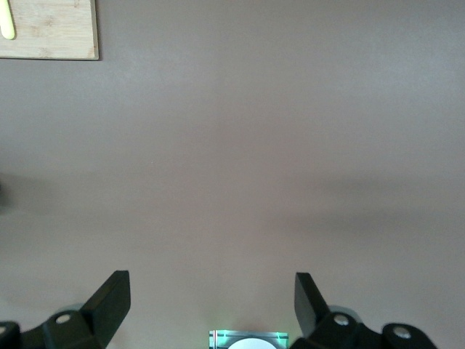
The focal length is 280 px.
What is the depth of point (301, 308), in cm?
13.5
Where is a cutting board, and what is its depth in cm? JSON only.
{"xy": [55, 29], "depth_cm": 53.0}
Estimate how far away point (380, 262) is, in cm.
63.5
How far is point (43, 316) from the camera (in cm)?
70.0
